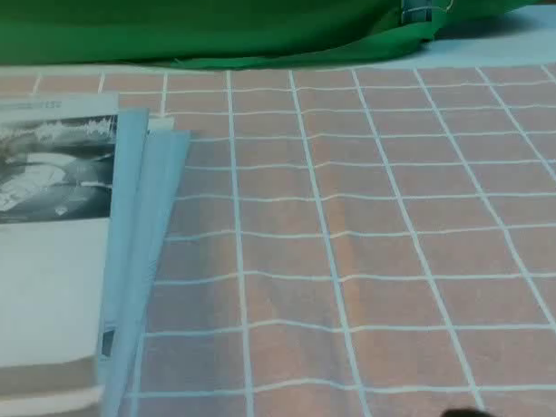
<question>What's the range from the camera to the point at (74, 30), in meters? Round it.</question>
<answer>0.56 m.</answer>
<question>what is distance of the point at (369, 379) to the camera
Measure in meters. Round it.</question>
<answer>0.32 m.</answer>
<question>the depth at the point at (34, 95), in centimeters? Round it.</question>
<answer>53 cm.</answer>
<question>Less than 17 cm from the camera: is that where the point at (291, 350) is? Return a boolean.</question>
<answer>False</answer>
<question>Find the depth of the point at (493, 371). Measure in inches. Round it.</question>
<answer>13 in.</answer>
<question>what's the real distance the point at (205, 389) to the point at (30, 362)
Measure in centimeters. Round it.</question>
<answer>7 cm.</answer>
